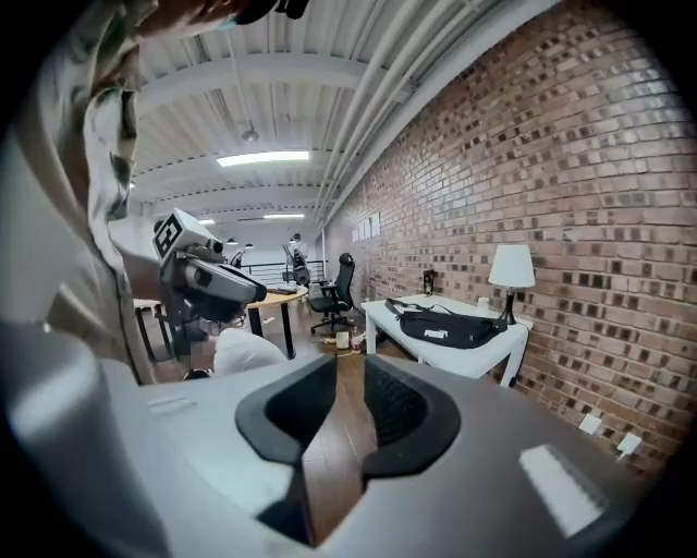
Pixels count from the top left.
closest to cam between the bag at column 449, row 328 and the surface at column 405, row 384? surface at column 405, row 384
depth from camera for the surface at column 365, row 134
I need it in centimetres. 161.0
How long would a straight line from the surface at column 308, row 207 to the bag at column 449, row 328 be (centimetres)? 500.4
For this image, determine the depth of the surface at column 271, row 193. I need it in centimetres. 377.1
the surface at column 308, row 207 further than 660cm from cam no
